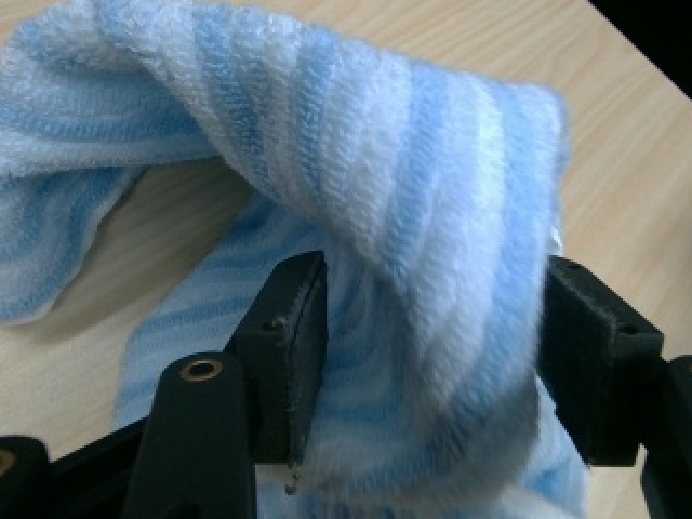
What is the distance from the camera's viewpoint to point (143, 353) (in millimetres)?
146

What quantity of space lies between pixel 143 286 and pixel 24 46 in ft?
0.287

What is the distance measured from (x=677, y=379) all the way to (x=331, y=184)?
6.1cm

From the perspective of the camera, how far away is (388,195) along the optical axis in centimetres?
9.4

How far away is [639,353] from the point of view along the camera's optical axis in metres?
0.067

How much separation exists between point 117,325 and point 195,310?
28 millimetres

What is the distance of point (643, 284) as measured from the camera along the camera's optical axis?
22.5 cm

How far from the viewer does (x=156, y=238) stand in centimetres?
17.4

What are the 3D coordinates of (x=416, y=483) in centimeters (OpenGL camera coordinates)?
(1.3, -4.1, -8.5)

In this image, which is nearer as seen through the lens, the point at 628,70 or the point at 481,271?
the point at 481,271

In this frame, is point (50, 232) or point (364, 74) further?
point (50, 232)

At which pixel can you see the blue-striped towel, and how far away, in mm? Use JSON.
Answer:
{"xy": [360, 171], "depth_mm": 95}

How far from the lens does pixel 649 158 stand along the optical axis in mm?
265

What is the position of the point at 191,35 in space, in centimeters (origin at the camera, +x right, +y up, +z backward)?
(-2.8, 4.1, -8.7)

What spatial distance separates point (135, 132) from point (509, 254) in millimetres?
91

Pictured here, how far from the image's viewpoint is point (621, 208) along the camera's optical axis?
9.56 inches

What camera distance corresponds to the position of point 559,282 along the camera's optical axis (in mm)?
86

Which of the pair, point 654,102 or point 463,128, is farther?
point 654,102
